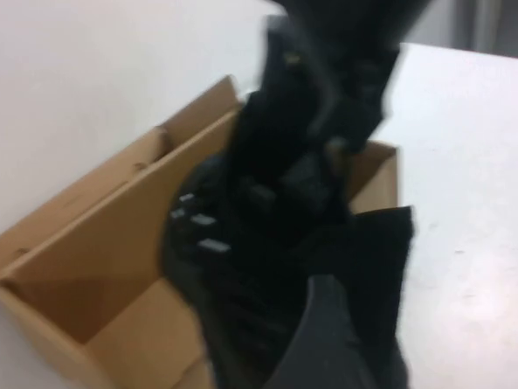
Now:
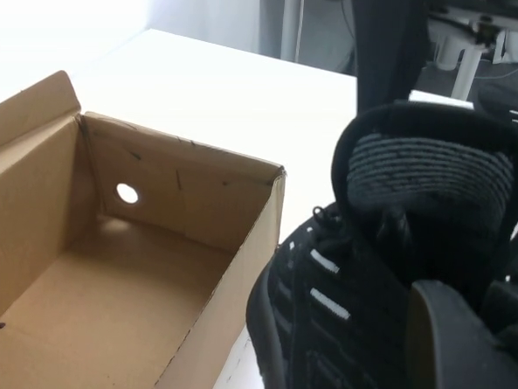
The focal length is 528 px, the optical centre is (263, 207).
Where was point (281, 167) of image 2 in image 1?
[397, 148]
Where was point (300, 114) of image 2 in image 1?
[455, 106]
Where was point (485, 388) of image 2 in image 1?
on the gripper
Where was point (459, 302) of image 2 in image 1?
on the gripper
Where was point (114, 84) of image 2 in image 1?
hidden
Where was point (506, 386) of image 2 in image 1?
on the gripper
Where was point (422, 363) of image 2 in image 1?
on the gripper
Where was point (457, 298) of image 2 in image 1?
on the gripper
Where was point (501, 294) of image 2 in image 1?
on the gripper
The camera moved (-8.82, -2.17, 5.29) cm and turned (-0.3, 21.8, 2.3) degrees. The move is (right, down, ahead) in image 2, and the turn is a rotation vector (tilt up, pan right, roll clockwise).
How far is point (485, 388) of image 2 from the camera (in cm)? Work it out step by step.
Match in image 1: it moves with the camera, so can't triangulate
Depth by eye ≈ 6.9 cm
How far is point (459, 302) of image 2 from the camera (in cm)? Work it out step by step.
Match in image 1: it moves with the camera, so can't triangulate
Depth by eye ≈ 9.7 cm
